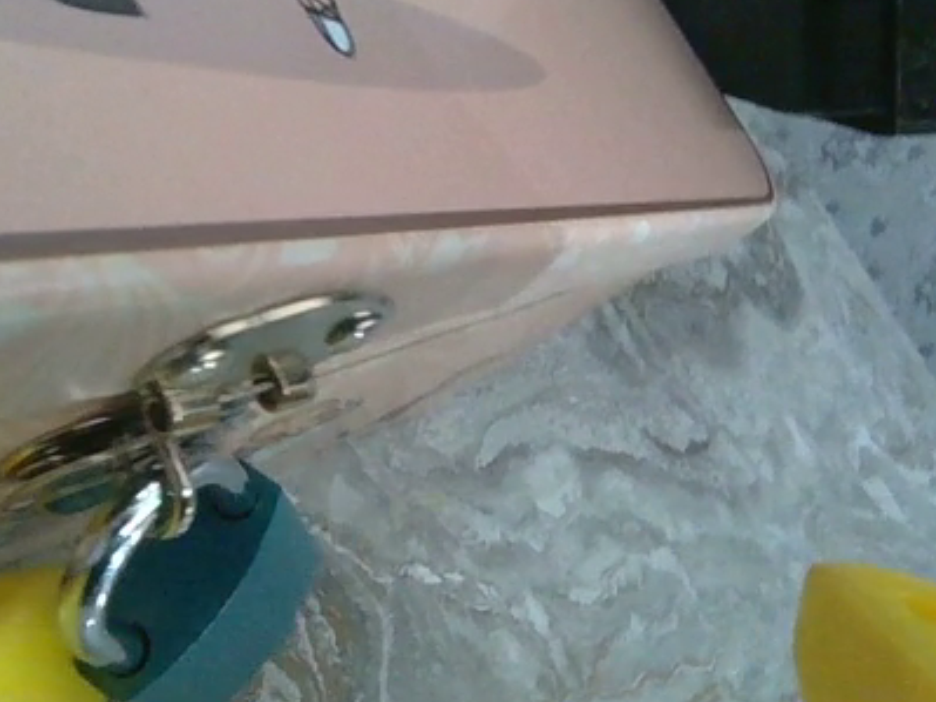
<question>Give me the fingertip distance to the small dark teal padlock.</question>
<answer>Close to 2.7 cm.</answer>
